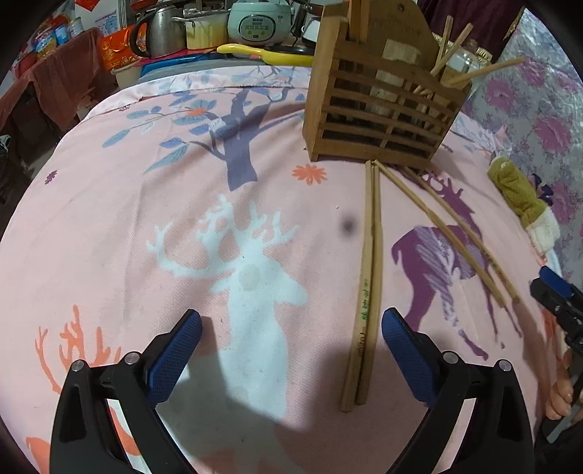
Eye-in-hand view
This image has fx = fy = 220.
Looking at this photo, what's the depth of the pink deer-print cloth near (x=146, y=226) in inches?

Approximately 5.3 inches

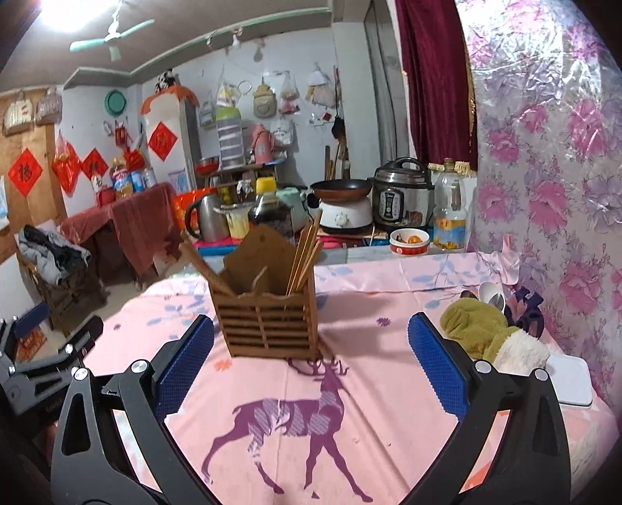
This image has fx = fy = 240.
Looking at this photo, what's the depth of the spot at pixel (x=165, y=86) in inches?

Approximately 68.5 inches

